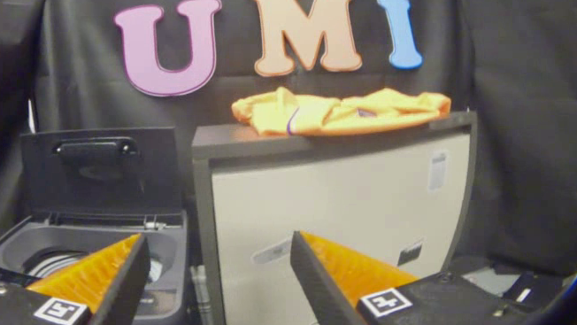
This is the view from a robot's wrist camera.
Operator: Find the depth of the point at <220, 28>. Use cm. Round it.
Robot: 68 centimetres
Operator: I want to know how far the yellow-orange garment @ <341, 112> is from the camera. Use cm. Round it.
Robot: 28 centimetres
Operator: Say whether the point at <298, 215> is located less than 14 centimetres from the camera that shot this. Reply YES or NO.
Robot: NO
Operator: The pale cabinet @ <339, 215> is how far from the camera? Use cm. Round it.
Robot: 31 centimetres
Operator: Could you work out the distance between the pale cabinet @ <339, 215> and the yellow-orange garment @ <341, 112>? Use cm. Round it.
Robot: 12 centimetres
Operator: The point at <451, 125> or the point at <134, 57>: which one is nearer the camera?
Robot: The point at <451, 125>
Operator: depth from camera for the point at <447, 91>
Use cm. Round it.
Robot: 97 centimetres
